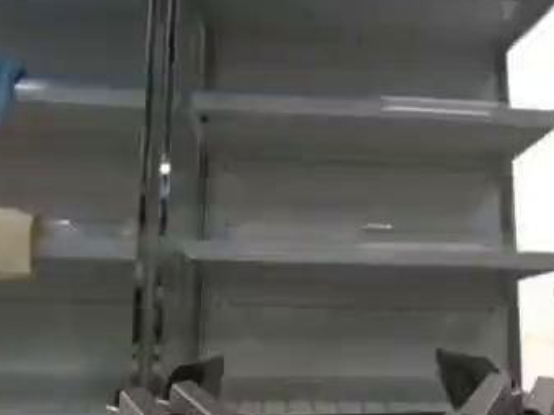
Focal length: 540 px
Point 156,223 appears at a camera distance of 107.3 centimeters.
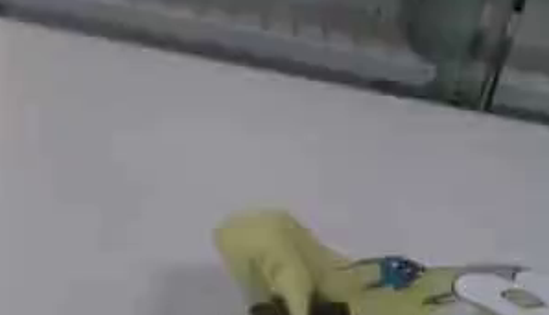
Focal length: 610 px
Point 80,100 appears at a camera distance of 42.6 centimeters.
